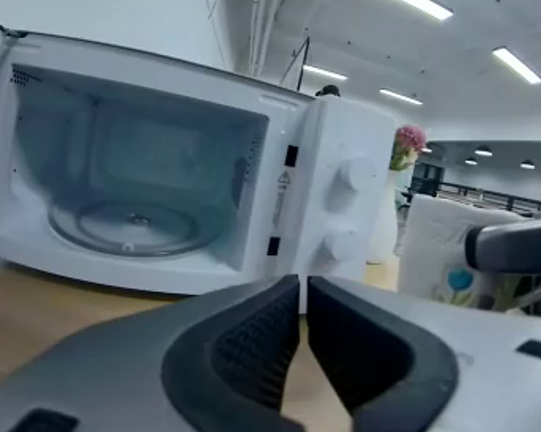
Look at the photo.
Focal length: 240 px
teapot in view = 0
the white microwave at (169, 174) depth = 48.9 cm
